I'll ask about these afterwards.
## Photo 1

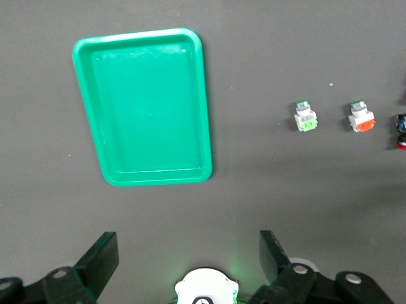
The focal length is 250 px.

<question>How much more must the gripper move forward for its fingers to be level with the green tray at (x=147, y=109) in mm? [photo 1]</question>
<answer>400 mm</answer>
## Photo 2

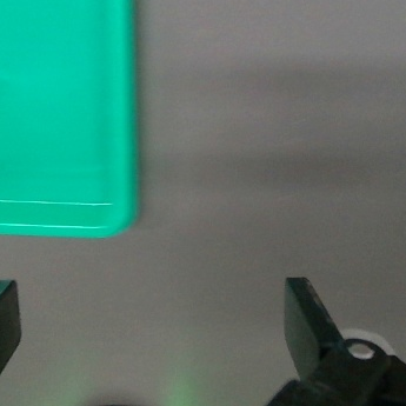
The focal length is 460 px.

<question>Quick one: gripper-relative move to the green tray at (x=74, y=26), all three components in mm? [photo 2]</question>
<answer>91 mm left, 142 mm up, 276 mm forward</answer>
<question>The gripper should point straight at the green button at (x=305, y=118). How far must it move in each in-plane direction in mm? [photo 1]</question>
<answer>222 mm right, 108 mm up</answer>
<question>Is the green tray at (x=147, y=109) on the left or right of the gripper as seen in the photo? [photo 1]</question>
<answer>left</answer>
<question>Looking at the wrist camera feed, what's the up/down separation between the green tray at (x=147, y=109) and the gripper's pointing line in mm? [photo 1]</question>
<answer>130 mm up</answer>
